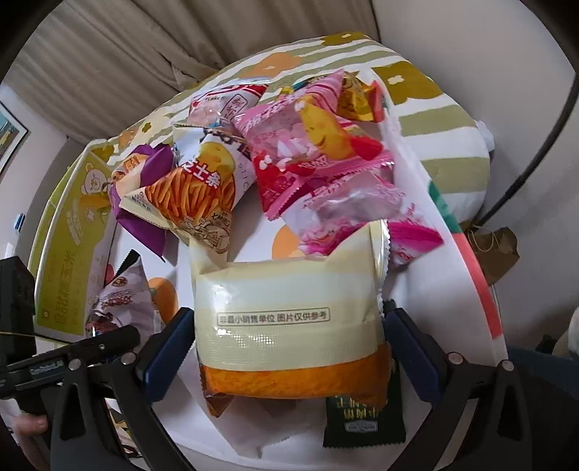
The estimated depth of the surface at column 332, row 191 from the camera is 0.132 m.
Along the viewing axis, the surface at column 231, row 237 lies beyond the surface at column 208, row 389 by 0.110 m.
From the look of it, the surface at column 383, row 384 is 0.087 m from the camera.
